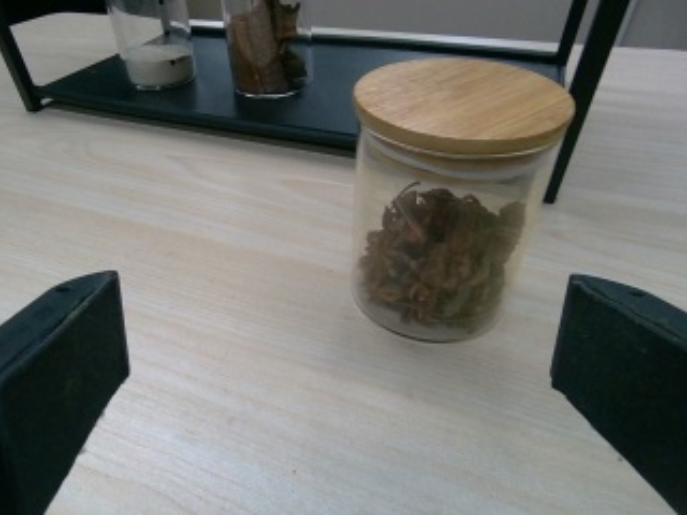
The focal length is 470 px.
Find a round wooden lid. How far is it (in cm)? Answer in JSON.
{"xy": [449, 106], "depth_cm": 14.2}
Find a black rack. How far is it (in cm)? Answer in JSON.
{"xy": [312, 119], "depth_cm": 32.0}
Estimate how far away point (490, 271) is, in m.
0.16
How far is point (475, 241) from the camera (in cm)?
15.0
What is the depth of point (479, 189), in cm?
13.7
